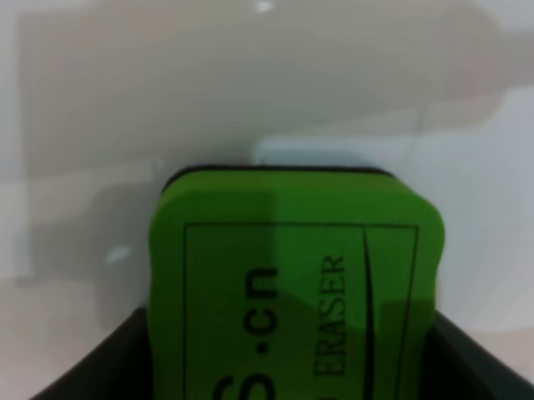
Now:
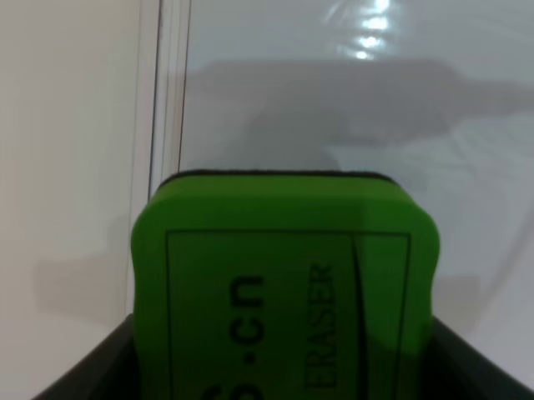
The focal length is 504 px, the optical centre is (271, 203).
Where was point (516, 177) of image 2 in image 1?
out of view
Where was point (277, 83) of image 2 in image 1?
out of view
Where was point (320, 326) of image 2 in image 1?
moved
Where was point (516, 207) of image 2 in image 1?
out of view
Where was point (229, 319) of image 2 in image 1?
moved
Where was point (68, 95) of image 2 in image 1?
out of view
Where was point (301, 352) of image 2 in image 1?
moved
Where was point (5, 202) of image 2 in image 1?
out of view
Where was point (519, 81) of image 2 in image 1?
out of view
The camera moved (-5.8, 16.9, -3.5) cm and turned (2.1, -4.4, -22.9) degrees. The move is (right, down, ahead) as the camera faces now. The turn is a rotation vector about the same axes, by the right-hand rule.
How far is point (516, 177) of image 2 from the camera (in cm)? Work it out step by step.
Same point in image 1: out of view, so can't triangulate
Depth by eye ~ 20.0 cm
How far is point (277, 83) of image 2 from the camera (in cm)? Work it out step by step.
Same point in image 1: out of view, so can't triangulate
Depth by eye ~ 19.8 cm
